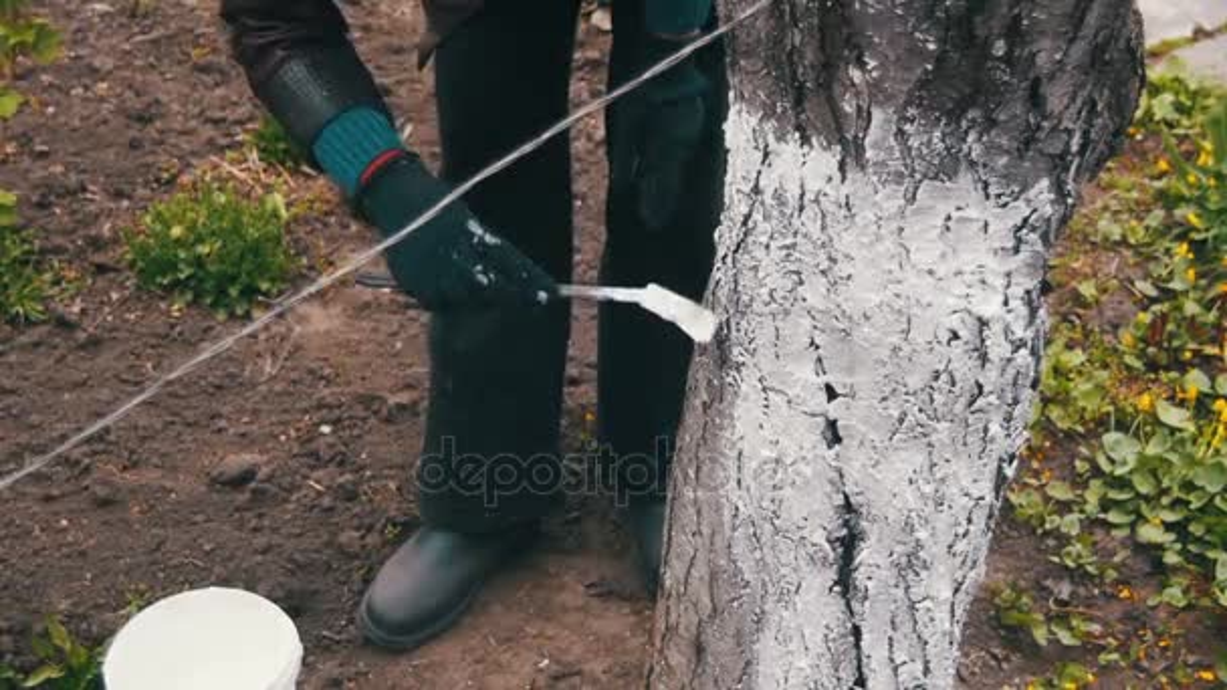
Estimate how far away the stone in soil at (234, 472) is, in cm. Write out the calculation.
Endpoints: (211, 470), (260, 470)
True size ~ 8.3 cm
Apparent size = 260 - 211 = 49 px
Focal length ~ 1560 px
Distance from the camera = focal length * true size / apparent size = 1560 * 8.3 / 49 = 264.2 cm
